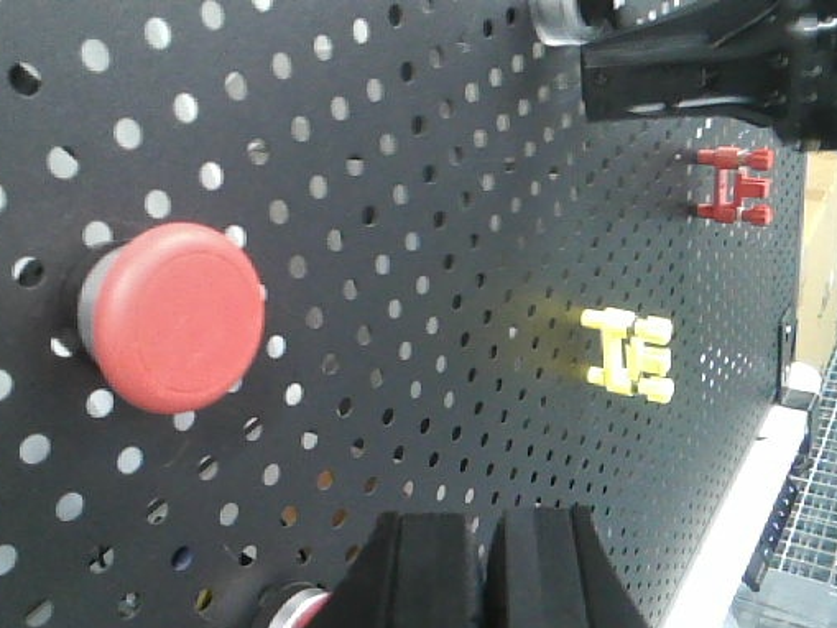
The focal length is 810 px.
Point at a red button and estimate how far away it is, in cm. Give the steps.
Position in the image: (176, 316)
Endpoints: (98, 366), (255, 269)
Size in the image = √((255 - 98)² + (366 - 269)²) = 185 px
Real size ≈ 4.2 cm
Depth = focal length · real size / size in the image = 810 · 4.2 / 185 = 18.4 cm
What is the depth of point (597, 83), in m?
0.29
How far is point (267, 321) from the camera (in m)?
0.22
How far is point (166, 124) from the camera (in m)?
0.19
